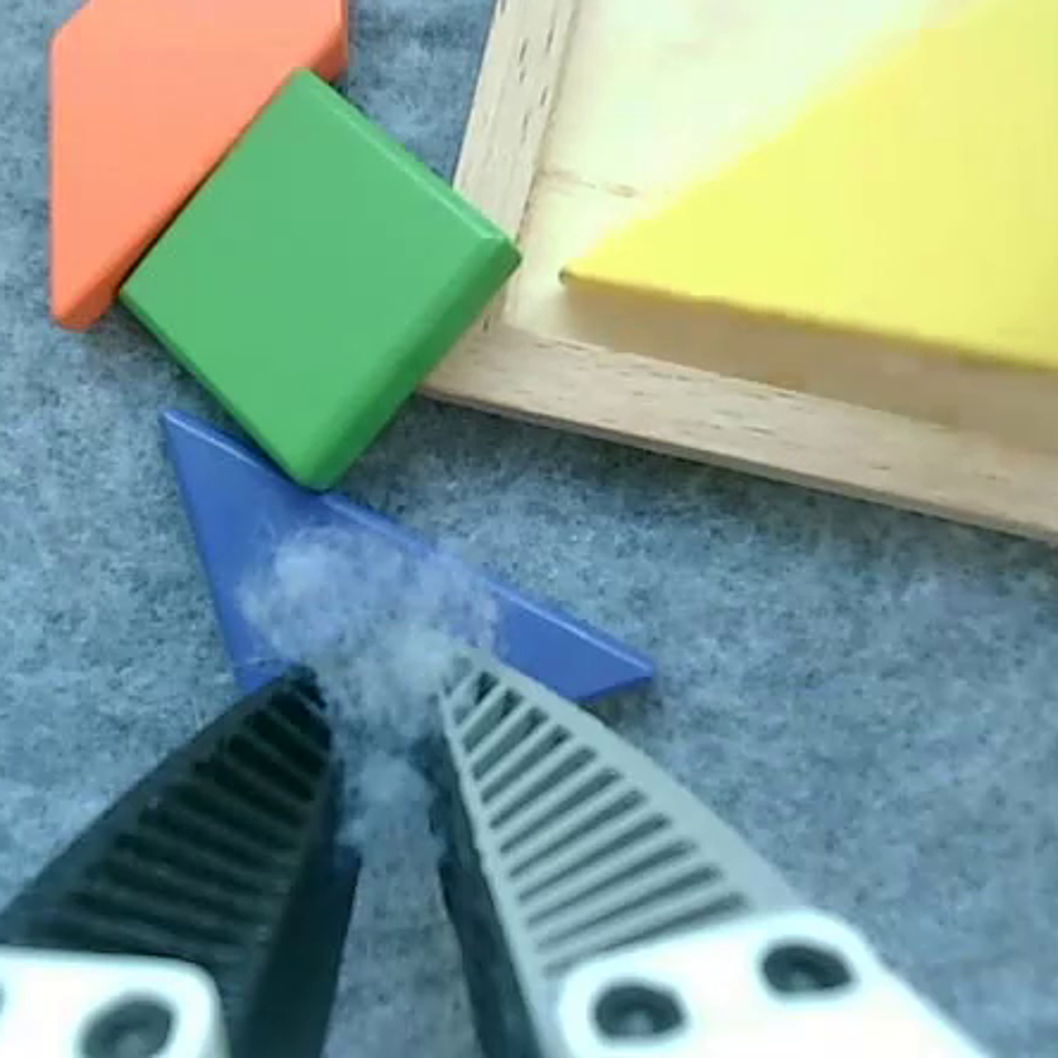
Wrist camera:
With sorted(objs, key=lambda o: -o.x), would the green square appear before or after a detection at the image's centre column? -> after
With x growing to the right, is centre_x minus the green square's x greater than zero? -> yes
